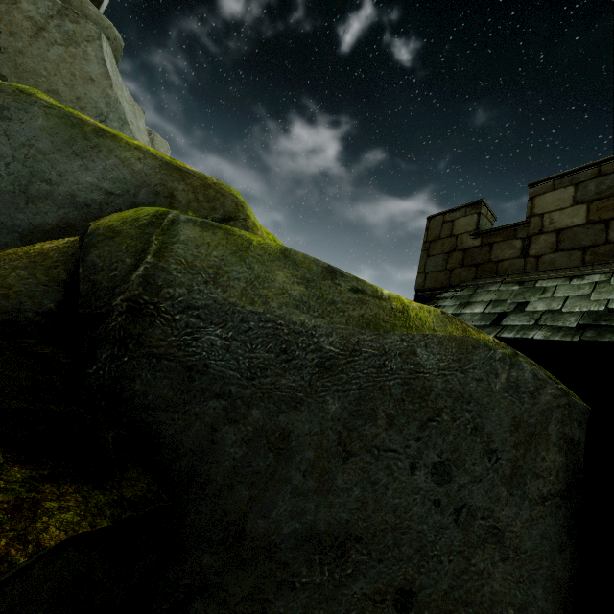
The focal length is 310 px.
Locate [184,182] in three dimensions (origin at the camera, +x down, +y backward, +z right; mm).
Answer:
(-1501, -3709, -1478)

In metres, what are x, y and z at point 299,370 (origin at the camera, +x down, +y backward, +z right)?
(0.51, -2.44, -0.06)

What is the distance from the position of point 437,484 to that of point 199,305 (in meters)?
2.46

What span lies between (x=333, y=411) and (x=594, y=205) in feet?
17.9

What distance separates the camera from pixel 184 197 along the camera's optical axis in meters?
3.65

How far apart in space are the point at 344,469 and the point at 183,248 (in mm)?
2167

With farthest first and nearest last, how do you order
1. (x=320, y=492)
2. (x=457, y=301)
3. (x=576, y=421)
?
1. (x=457, y=301)
2. (x=576, y=421)
3. (x=320, y=492)

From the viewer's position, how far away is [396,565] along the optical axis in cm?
249

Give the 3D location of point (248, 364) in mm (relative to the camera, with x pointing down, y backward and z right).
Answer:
(431, -2316, -438)

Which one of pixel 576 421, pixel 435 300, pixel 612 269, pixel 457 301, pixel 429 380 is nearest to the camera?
pixel 429 380

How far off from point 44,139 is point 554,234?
282 inches

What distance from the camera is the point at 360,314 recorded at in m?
2.73

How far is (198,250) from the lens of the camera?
93.0 inches

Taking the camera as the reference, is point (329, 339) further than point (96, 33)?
No

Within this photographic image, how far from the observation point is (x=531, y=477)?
9.33ft

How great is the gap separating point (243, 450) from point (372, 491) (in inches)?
44.6

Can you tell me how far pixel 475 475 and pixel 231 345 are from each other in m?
2.38

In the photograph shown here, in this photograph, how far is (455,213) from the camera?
694cm

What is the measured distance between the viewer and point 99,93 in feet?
28.7

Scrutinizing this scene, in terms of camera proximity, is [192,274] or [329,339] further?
[329,339]

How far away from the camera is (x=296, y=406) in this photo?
95.8 inches

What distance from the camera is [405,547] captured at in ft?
8.27

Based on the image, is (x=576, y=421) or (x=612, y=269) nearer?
(x=576, y=421)
